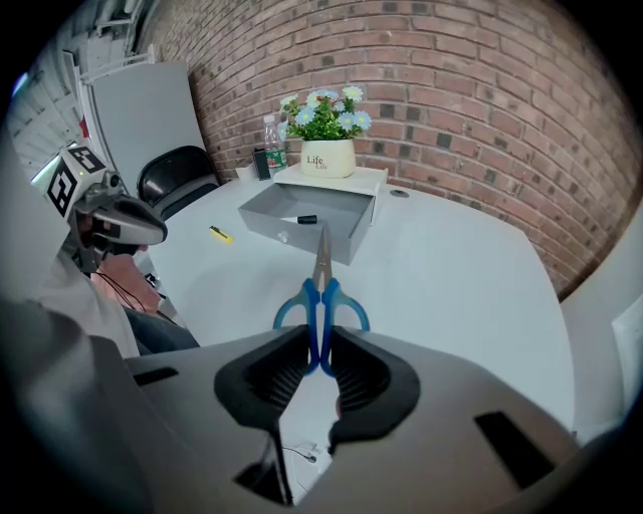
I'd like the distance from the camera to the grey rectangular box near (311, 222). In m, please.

Approximately 0.291 m.

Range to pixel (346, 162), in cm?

Approximately 28.4 cm.

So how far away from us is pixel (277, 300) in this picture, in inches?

Approximately 7.6 in.

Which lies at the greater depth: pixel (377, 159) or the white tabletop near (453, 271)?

Pixel (377, 159).

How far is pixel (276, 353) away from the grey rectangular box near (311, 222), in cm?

Approximately 25.0 cm.

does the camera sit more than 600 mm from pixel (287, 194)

No.

